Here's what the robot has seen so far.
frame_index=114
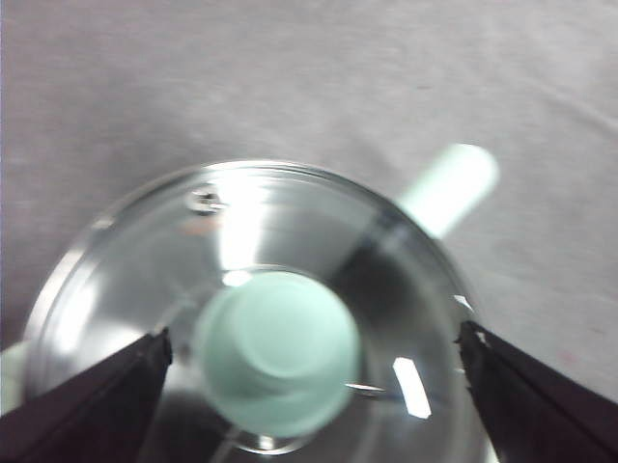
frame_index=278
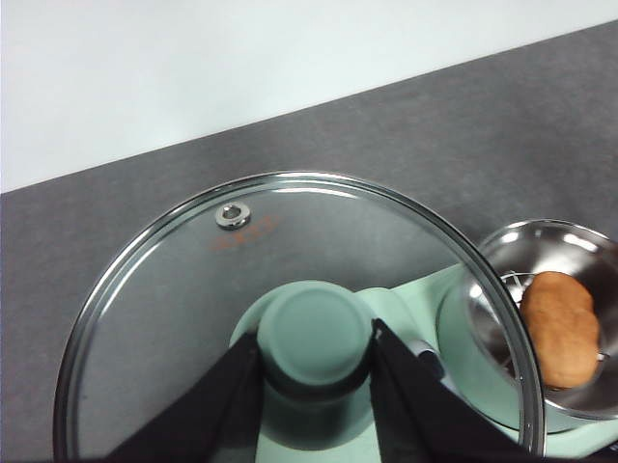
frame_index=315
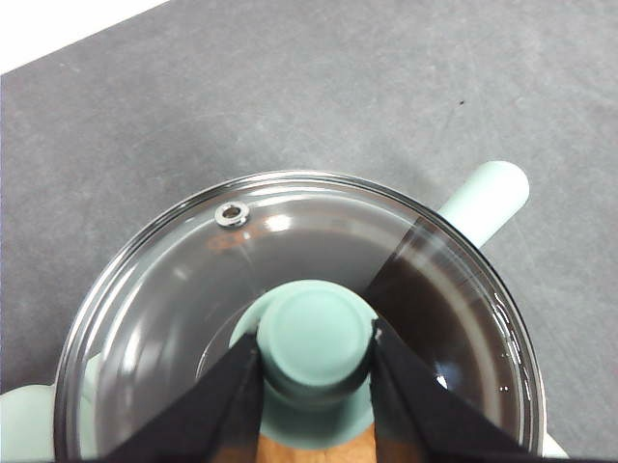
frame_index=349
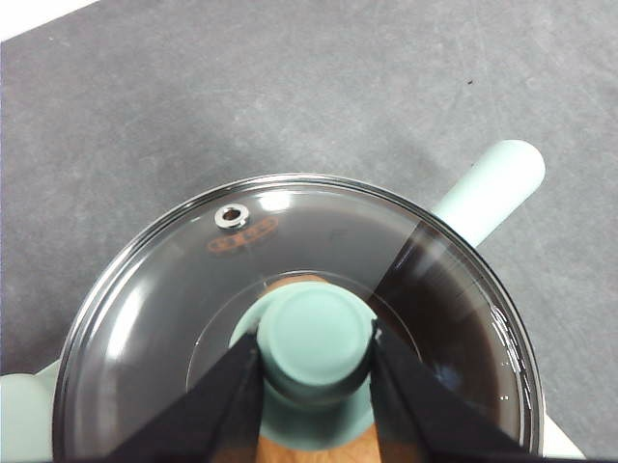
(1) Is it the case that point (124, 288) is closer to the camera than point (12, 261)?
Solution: Yes
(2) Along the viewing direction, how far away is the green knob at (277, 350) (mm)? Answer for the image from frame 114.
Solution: Depth: 114mm.
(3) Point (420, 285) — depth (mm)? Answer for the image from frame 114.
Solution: That's 181mm.
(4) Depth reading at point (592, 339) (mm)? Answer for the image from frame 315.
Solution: 321mm, roughly.
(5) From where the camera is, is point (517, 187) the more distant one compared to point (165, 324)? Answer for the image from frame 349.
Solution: Yes
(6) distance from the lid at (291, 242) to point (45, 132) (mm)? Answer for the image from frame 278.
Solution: Just about 463mm.
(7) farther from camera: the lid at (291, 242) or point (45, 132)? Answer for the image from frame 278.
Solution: That's point (45, 132).
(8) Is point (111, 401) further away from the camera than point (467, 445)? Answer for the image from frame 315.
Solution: Yes
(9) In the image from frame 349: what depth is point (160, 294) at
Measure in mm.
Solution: Point (160, 294) sits about 161mm away.
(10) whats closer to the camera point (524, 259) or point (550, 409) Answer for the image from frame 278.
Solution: Point (550, 409) is in front.
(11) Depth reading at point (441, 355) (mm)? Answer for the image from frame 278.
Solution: Roughly 391mm from the viewpoint.
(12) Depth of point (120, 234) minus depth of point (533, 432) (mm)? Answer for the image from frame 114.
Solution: That's about 70mm.
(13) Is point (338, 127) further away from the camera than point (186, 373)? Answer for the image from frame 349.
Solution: Yes
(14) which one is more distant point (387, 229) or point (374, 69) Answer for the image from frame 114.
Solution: Point (374, 69) sits farther back.
